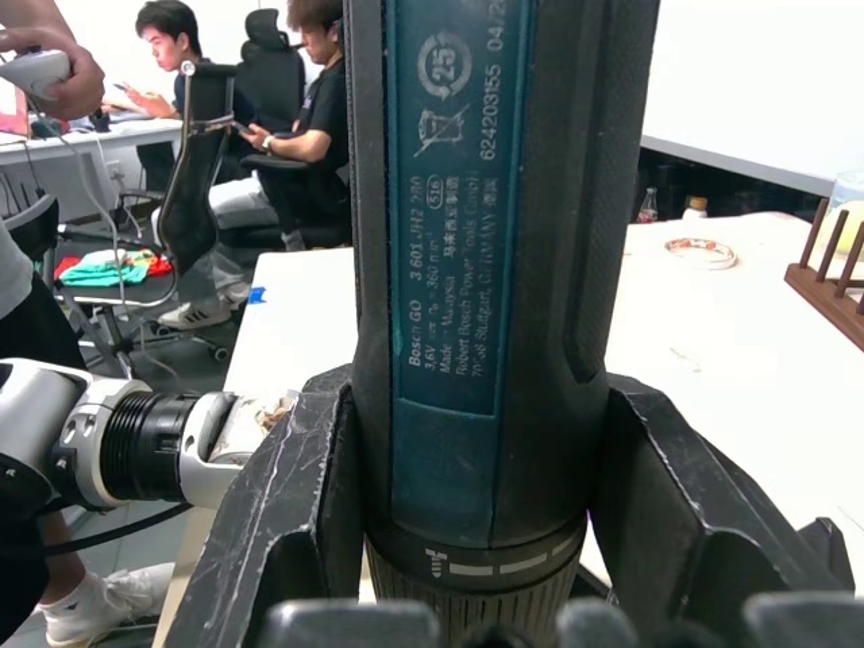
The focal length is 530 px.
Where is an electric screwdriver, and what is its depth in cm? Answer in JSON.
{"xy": [496, 127], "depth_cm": 5.7}
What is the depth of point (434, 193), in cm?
6.0
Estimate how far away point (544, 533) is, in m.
0.076
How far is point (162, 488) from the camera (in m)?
0.277
